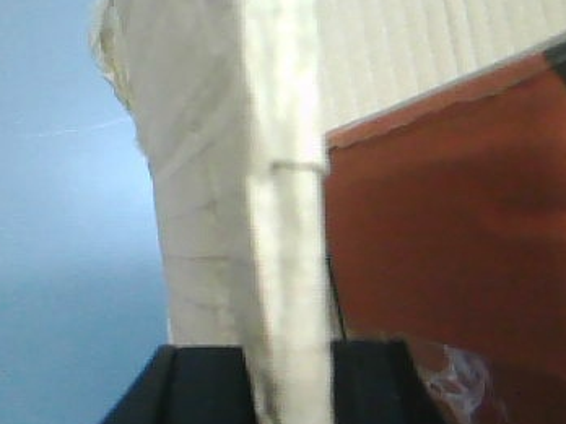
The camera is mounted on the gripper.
point (147, 64) camera depth: 0.18 meters
farther from lens, point (368, 257) or point (222, 171): point (368, 257)
point (49, 346) range from camera: 1.05 meters
nearest to cam (point (519, 82)|point (17, 155)): point (519, 82)
distance from point (222, 171) to point (519, 82): 0.06 meters
point (264, 129) camera depth: 0.09 meters
